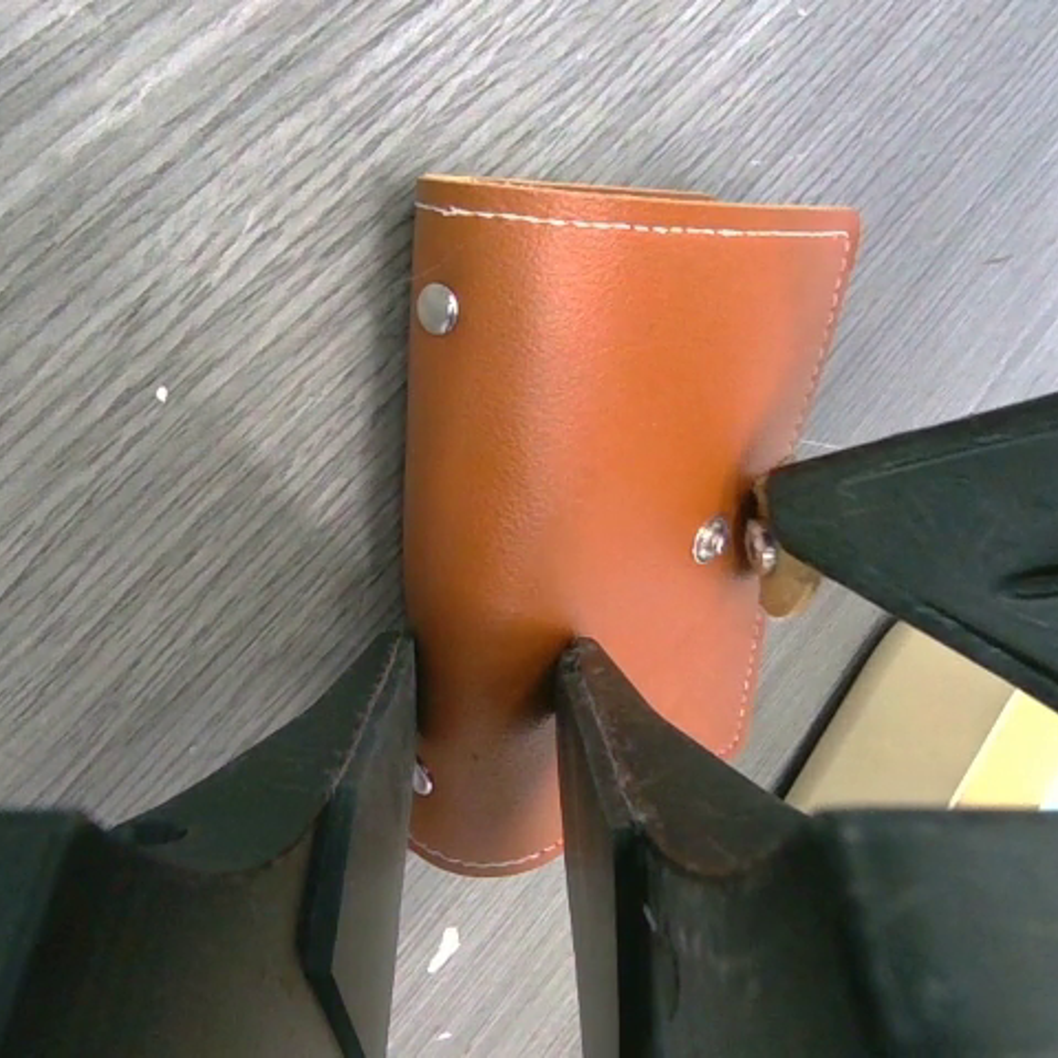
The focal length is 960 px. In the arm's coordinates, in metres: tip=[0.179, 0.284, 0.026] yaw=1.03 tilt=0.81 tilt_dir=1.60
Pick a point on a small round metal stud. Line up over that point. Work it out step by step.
Small round metal stud: at (437, 307)
Going straight down, the gripper lands at: (480, 655)
Gap right in the image ≈ -0.005 m
Gap up in the image ≈ 0.054 m
Image right, in the arm's axes = (cos(yaw), sin(yaw)) = (cos(1.03), sin(1.03)) = (0.515, 0.857)
Image up, in the arm's axes = (-sin(yaw), cos(yaw)) = (-0.857, 0.515)
Move = gap right × image right + gap up × image up = -0.005 × (0.515, 0.857) + 0.054 × (-0.857, 0.515) = (-0.049, 0.024) m
New position = tip + move = (0.179, 0.284) + (-0.049, 0.024) = (0.130, 0.308) m
Length of the move = √((-0.049)² + 0.024²) = 0.055 m
Lined up to begin with (within 0.02 m)? 0.055 ≥ 0.02, so no
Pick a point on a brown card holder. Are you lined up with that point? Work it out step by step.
Brown card holder: at (624, 309)
Going straight down, the gripper lands at: (480, 655)
Gap right in the image ≈ 0.014 m
Gap up in the image ≈ 0.054 m
Image right, in the arm's axes = (cos(yaw), sin(yaw)) = (cos(1.03), sin(1.03)) = (0.515, 0.857)
Image up, in the arm's axes = (-sin(yaw), cos(yaw)) = (-0.857, 0.515)
Move = gap right × image right + gap up × image up = 0.014 × (0.515, 0.857) + 0.054 × (-0.857, 0.515) = (-0.039, 0.040) m
New position = tip + move = (0.179, 0.284) + (-0.039, 0.040) = (0.140, 0.324) m
Length of the move = √((-0.039)² + 0.040²) = 0.056 m
Lined up (within 0.02 m)? 0.056 ≥ 0.02, so no
